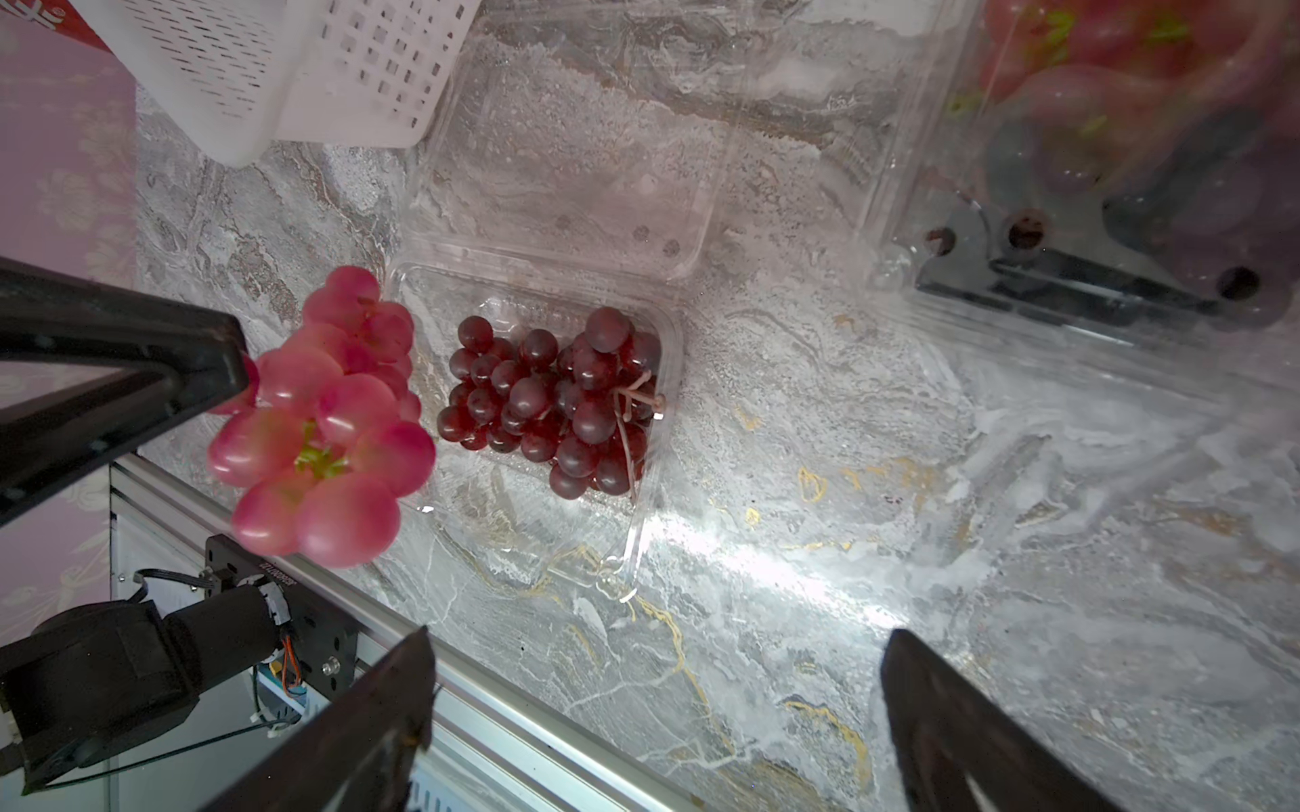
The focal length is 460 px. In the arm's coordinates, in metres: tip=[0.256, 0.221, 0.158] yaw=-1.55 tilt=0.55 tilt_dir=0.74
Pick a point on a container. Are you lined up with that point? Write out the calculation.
Container: pixel (575, 156)
Spot straight below the gripper: (762, 489)
Gap right in the picture ≈ -0.106 m
Gap up in the picture ≈ 0.167 m
Picture right, in the arm's axes = (cos(yaw), sin(yaw)) = (cos(-1.55), sin(-1.55)) = (0.021, -1.000)
Picture up, in the arm's axes = (-sin(yaw), cos(yaw)) = (1.000, 0.021)
Move = gap right · picture right + gap up · picture up = -0.106 · (0.021, -1.000) + 0.167 · (1.000, 0.021) = (0.165, 0.110) m
New position = tip + move = (0.256, 0.221) + (0.165, 0.110) = (0.421, 0.331) m
Length of the move = √(0.165² + 0.110²) = 0.198 m
Lined up (within 0.02 m)? 0.198 ≥ 0.02, so no
